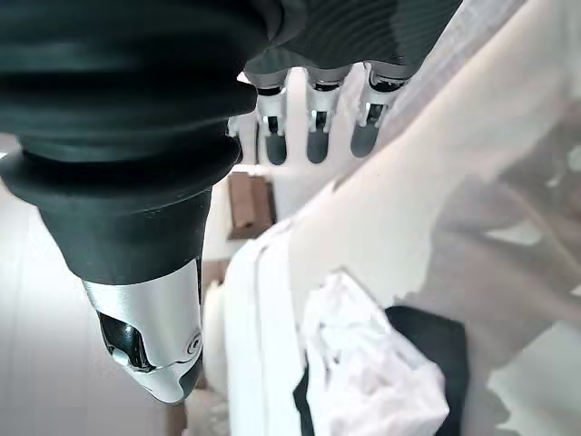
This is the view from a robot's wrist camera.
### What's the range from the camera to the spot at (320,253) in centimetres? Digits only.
54.7

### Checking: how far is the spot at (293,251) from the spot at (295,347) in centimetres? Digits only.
21.5

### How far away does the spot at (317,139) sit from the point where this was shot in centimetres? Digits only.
18.2

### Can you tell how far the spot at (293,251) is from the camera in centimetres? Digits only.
65.7

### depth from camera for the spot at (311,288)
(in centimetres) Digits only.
57.5

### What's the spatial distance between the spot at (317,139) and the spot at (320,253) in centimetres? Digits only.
38.3

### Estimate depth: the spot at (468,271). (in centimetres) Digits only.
33.0

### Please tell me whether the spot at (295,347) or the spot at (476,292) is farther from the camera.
spot at (295,347)

